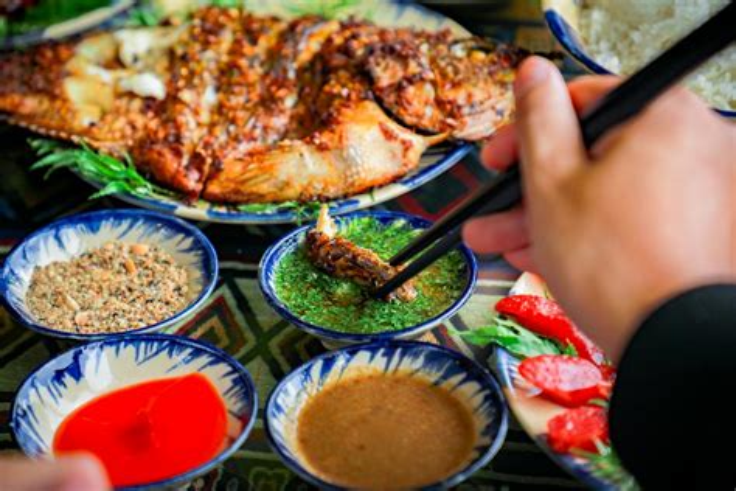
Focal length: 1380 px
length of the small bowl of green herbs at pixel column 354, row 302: 9.8 cm.
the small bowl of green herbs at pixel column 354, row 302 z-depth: 62.8 cm.
